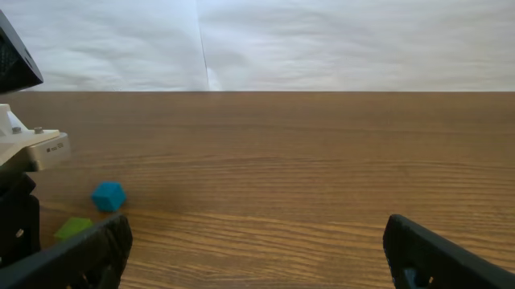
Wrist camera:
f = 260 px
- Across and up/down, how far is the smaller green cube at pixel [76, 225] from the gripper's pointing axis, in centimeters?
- It's 20.1 cm left and 13.8 cm down in the gripper's frame.
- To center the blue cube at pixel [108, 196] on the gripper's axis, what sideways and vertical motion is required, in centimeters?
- In the gripper frame, pointing the fingers straight at the blue cube at pixel [108, 196] calls for a shift of 19.1 cm left and 13.7 cm down.
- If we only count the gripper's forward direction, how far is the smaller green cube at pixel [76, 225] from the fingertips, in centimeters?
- It's 13.5 cm.
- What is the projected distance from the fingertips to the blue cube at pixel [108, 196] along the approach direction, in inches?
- The blue cube at pixel [108, 196]: 7.3 in.
